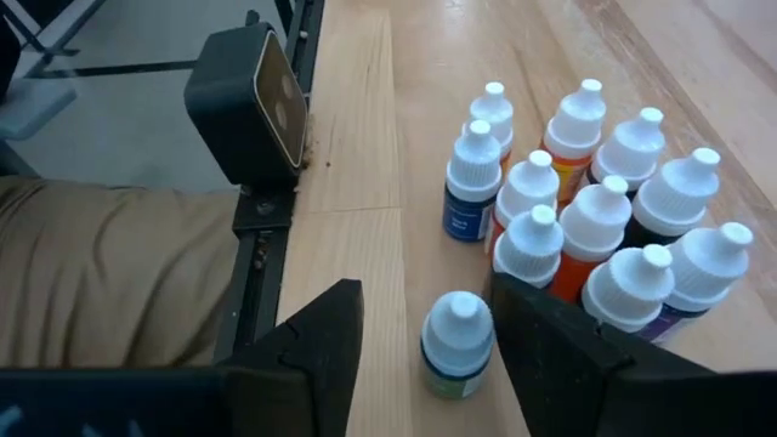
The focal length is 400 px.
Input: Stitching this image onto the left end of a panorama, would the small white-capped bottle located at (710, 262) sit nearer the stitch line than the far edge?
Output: yes
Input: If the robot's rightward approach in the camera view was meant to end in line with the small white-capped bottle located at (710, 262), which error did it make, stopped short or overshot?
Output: stopped short
